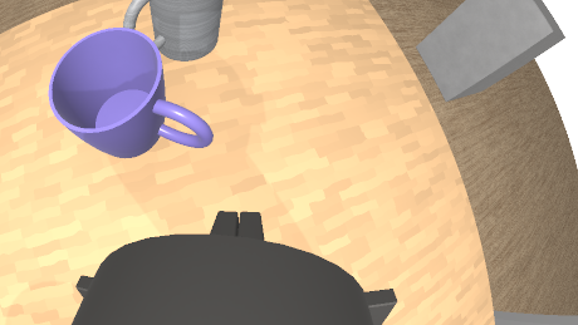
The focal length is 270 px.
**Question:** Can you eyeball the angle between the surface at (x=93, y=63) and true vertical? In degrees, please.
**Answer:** 3

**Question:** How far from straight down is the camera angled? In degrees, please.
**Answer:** 23

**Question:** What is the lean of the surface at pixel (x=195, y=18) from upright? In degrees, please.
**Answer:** 0

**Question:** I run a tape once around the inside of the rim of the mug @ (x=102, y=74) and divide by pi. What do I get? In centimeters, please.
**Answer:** 7.5

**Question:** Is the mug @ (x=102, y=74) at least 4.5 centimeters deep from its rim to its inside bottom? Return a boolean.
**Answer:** True

